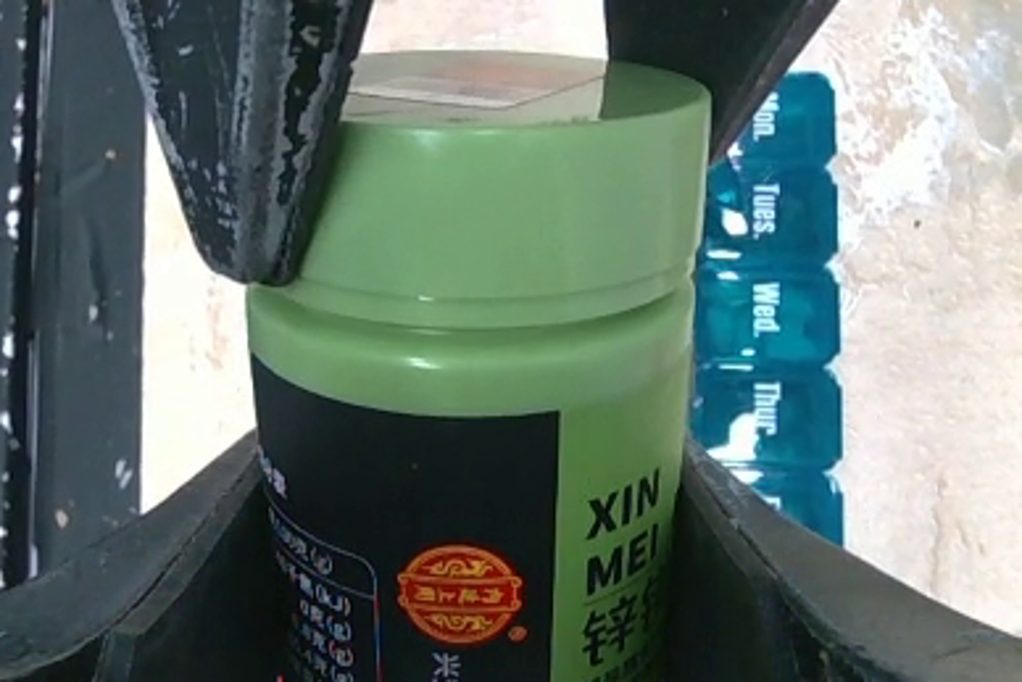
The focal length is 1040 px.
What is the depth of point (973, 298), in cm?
30.5
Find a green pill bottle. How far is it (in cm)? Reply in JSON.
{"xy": [472, 359], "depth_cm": 9.4}
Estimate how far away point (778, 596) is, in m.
0.09
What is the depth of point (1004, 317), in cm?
30.3
